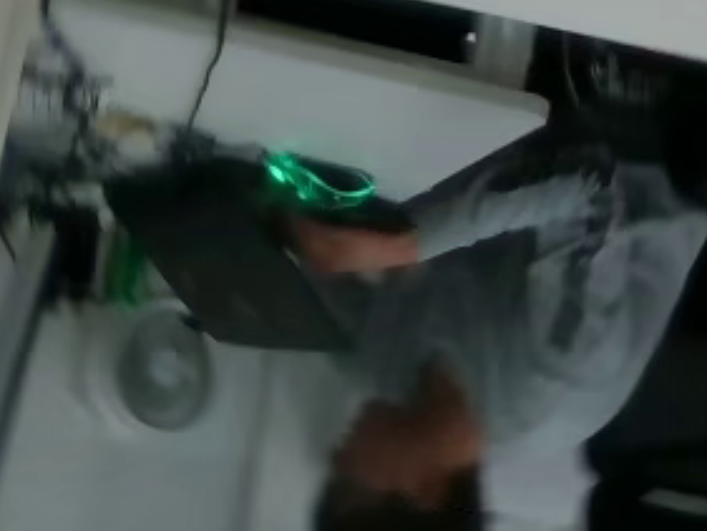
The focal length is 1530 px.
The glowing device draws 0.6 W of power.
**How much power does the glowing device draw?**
The glowing device draws 0.6 W.

**Estimate, in the real 3D scene, the distance from the spot at column 333, row 200 to the seated person at pixel column 504, row 368. Report lengths in m.**
about 0.57 m

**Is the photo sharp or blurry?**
The photo is blurry.

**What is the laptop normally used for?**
It is normally used for computing tasks such as typing, browsing and running programs.

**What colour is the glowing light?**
The glowing light is green.

**depth from camera for the seated person at pixel column 504, row 368
Report lengths in m.**
about 2.63 m

